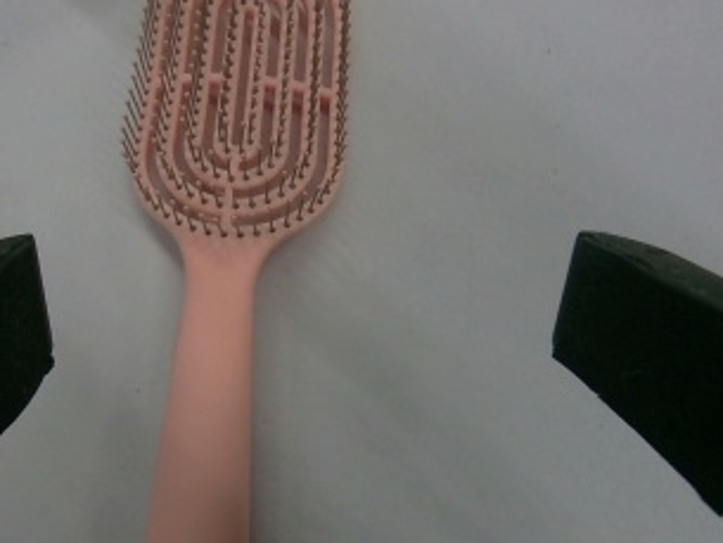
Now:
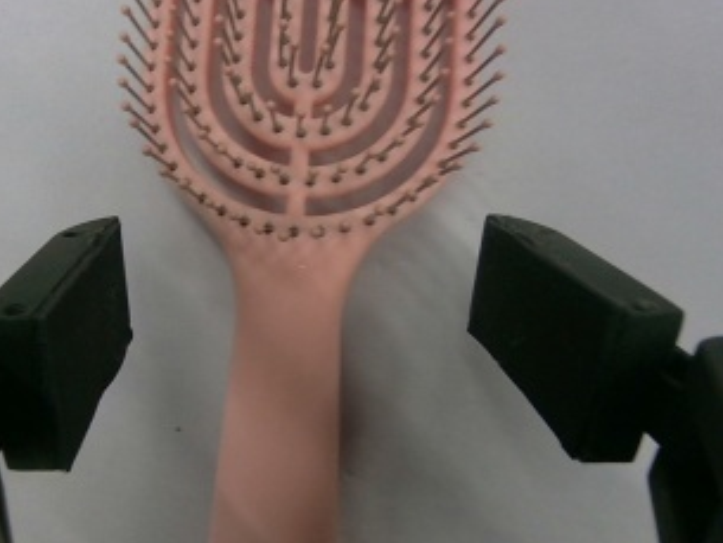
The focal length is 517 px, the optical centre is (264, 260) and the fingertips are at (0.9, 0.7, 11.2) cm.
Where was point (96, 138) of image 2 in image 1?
[96, 186]
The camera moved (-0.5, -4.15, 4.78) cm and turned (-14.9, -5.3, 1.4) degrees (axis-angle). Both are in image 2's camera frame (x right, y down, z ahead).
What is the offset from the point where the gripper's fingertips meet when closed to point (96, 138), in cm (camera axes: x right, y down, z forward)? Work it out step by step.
Same point in image 1: (96, 186)
Lens distortion: small
With the camera's turn undone = (96, 186) rotated by (14.9, 5.3, -1.4) degrees = (134, 48)
Shift in y = 48 - 138 = -90 px
Pixels from centre = 48 - 260 = -212 px
Depth = (focal length * move down - pixels from centre * move ahead) / shift = (517 * (-4.15) - (-212) * 4.78) / (-90) = (-2145.55 - (-1013.36)) / (-90) = -1132.19 / (-90) = 12.6 cm
Right of the camera = (x - centre x) * depth / focal length = (96 - 264) * 12.6 / 517 = -4.1 cm
Down from the camera = (y - centre y) * depth / focal length = (138 - 260) * 12.6 / 517 = -3.0 cm
From the fingertips = (right, down, depth) - fingertips = (-4.1, -3.0, 12.6) - (0.9, 0.7, 11.2) = (-5.0, -3.7, 1.4) cm
If I closed now, would that point be between the fingertips? no
